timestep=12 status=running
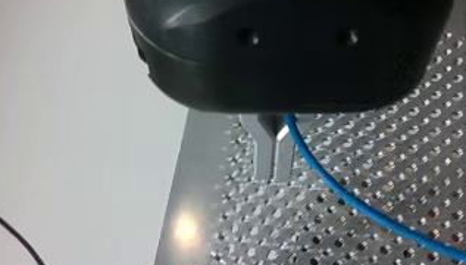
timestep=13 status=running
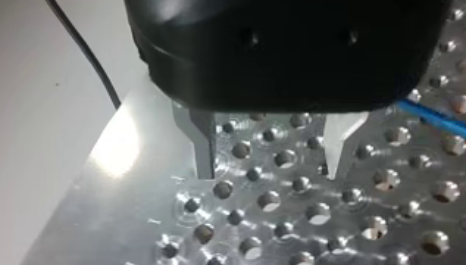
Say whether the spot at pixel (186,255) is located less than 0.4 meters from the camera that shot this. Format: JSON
{"value": true}

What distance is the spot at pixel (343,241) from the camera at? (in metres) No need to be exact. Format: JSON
{"value_m": 0.16}

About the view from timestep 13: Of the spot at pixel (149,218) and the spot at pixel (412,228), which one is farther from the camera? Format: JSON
{"value": "spot at pixel (149,218)"}

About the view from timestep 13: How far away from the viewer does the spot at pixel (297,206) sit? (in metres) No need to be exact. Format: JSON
{"value_m": 0.17}

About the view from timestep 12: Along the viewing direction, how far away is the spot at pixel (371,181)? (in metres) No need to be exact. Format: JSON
{"value_m": 0.42}

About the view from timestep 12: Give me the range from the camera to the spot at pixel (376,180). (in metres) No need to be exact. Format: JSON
{"value_m": 0.42}

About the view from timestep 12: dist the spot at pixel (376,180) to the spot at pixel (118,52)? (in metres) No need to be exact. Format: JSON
{"value_m": 0.35}

